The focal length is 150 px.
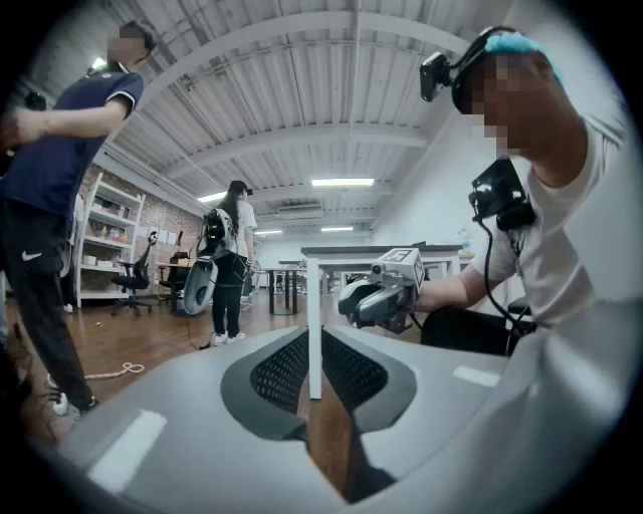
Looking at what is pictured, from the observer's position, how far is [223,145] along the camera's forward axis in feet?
6.375

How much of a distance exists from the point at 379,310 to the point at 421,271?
0.439 ft

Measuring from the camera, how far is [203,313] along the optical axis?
135.3 cm

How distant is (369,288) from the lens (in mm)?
284

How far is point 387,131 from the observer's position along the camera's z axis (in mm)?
1589

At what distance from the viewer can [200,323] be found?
3.622ft

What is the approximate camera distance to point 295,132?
1766mm

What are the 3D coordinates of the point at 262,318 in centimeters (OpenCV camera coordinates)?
(-58.0, 67.1, 146.9)

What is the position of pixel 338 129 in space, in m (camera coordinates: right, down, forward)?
(0.268, -1.695, 1.685)

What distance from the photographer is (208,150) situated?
1.988m

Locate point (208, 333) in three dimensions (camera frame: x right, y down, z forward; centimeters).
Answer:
(-85.9, 62.1, 95.9)

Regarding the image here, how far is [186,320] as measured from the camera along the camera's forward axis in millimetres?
1090

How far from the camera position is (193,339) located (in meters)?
0.816
